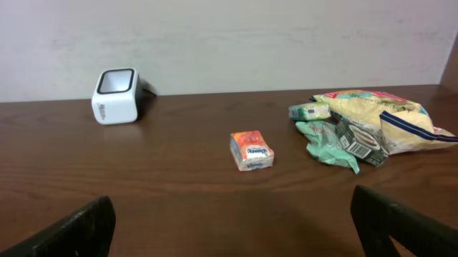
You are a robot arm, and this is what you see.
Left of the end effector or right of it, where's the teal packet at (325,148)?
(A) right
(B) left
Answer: (A)
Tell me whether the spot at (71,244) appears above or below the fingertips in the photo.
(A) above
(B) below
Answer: (B)
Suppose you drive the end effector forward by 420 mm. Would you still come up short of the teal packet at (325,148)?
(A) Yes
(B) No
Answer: (B)
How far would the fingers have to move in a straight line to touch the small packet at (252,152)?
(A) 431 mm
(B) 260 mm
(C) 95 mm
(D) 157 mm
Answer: (B)
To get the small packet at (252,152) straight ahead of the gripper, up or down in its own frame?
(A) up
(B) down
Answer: (B)
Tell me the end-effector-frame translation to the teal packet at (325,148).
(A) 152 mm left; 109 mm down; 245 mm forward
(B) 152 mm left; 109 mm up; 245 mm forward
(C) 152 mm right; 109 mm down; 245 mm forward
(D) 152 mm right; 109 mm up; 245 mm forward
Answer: (C)
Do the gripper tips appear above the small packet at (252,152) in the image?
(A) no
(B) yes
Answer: (A)
